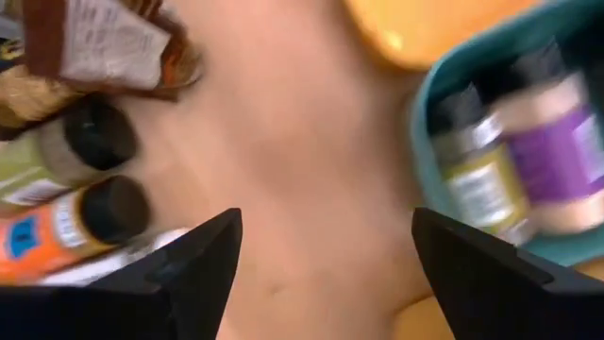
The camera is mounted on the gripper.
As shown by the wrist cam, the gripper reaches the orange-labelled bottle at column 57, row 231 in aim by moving down.
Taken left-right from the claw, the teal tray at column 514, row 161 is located 122 mm right.
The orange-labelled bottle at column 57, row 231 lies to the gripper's left.
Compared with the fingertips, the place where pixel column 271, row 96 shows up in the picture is higher.
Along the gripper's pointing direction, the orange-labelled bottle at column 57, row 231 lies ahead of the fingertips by 74 mm.
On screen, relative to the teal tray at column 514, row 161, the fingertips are lower.
